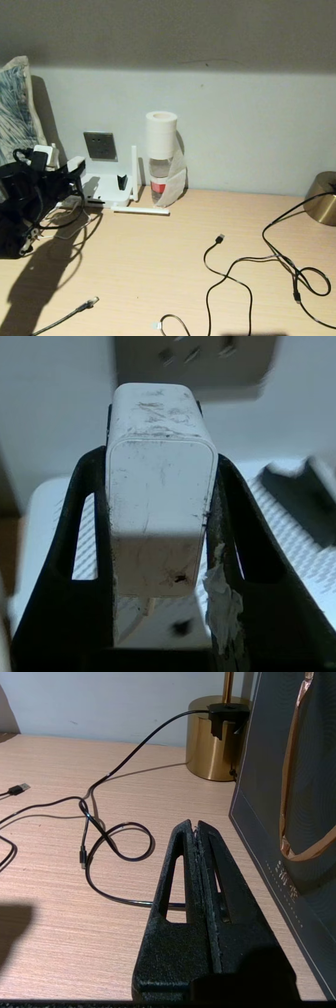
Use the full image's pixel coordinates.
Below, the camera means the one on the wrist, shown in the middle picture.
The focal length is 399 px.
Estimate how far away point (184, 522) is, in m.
0.114
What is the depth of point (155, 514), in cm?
11.3
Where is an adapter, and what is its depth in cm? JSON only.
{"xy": [161, 479], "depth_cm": 10.8}
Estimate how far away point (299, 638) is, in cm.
7.1
